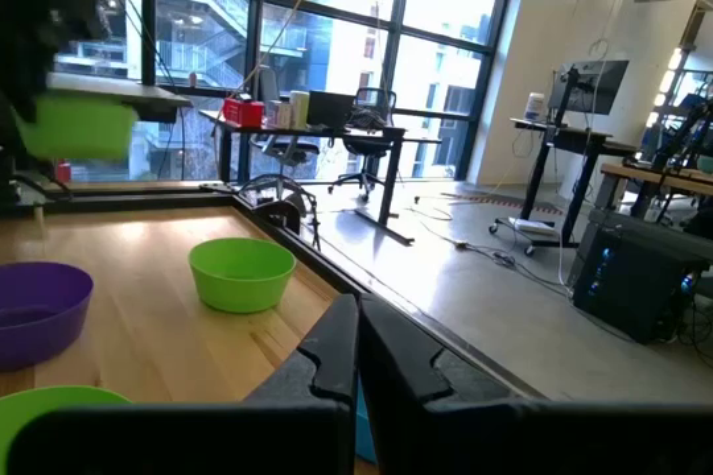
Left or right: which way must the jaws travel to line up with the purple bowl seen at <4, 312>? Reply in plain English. Compared with the jaws, the purple bowl seen at <4, 312> is off to the left.
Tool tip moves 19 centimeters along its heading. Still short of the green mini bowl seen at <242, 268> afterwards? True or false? true
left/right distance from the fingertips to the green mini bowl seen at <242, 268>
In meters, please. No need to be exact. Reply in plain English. Lining my fingers up with the green mini bowl seen at <242, 268> takes a sideways move of 0.11 meters left.
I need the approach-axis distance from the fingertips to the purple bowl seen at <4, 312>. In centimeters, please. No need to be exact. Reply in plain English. Along the gripper's pointing direction, the purple bowl seen at <4, 312> lies ahead of the fingertips by 24 centimeters.
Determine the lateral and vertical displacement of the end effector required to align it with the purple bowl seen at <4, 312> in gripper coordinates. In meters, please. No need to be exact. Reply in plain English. To line the gripper up with the purple bowl seen at <4, 312> in its own frame, it should move 0.30 meters left and 0.14 meters down.
